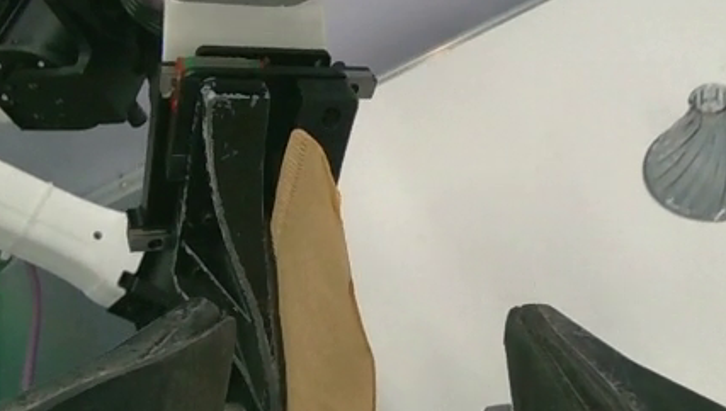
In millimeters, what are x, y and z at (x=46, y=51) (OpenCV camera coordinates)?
(-140, -68, 329)

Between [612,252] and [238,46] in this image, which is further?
[612,252]

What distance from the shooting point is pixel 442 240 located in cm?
66.9

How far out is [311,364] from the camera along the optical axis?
0.242 m

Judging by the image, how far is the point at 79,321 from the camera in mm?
765

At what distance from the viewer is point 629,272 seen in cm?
58.4

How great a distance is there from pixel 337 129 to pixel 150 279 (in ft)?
1.124

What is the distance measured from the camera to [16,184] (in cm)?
53.3

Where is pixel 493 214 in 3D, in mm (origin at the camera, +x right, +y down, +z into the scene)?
(119, 9, 665)

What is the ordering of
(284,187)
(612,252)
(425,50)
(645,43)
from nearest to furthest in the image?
(284,187)
(612,252)
(645,43)
(425,50)

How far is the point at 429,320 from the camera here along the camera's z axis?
0.626 meters

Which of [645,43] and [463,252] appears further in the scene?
[645,43]

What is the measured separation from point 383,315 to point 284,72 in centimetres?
41.7

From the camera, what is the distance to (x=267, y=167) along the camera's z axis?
26.1cm

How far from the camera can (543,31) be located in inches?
30.69

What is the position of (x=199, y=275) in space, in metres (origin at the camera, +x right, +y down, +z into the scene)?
(-0.064, 0.028, 0.289)

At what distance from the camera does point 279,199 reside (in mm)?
253

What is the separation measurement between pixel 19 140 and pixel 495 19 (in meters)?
0.547

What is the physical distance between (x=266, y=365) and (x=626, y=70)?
1.852 feet

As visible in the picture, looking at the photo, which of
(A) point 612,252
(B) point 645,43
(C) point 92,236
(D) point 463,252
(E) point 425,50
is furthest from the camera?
(E) point 425,50

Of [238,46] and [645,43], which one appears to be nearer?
[238,46]

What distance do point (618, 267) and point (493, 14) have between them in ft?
1.283

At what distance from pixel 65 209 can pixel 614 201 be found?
1.460 ft
